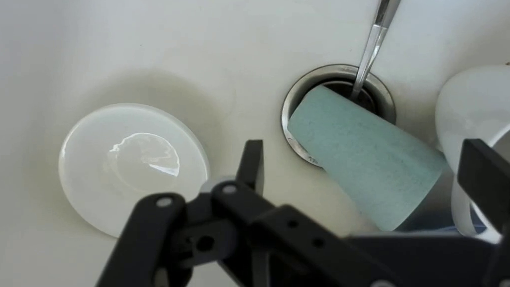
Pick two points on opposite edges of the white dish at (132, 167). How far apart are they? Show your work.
Real size: about 13.6 cm
Opposite edges: (65, 194), (191, 131)
Size in the image = sqrt((191 - 65)^2 + (194 - 131)^2) = 141 px
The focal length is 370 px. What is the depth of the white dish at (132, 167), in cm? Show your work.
Distance from the camera = focal length * real size / size in the image = 370 * 13.6 / 141 = 35.7 cm
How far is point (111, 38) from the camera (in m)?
0.337
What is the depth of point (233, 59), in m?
0.352
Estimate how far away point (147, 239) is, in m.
0.092
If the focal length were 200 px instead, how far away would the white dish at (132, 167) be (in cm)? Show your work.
Distance from the camera = focal length * real size / size in the image = 200 * 13.6 / 141 = 19.3 cm
